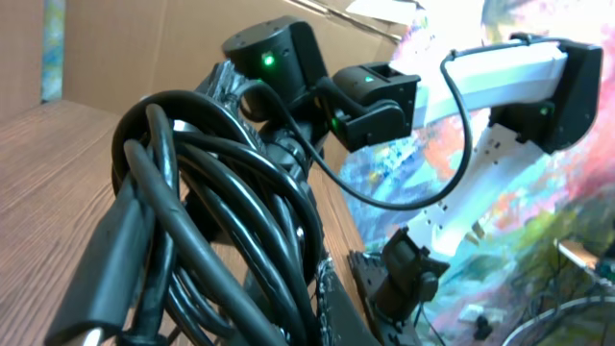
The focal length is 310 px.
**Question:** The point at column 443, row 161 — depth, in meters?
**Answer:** 1.069 meters

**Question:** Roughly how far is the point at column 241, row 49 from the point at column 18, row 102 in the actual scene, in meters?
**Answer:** 0.752 meters

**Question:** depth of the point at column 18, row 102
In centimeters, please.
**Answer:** 68.2 centimeters

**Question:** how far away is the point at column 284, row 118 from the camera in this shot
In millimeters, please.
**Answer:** 253 millimeters

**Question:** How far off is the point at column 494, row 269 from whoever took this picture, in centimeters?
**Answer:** 138.4 centimeters

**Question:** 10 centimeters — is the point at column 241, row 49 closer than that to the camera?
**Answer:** nope

